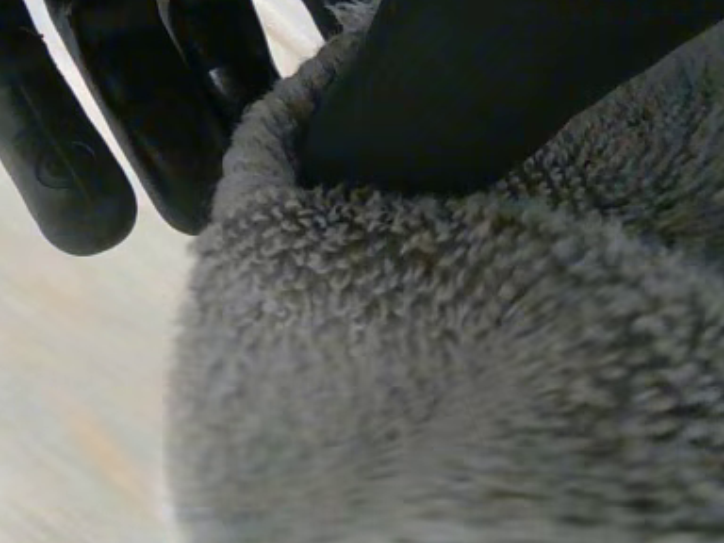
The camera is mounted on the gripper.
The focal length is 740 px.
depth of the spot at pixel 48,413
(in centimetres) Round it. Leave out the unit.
56
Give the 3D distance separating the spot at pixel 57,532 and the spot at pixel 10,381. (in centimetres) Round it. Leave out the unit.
12
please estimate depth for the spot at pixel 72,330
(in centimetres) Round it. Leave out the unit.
57
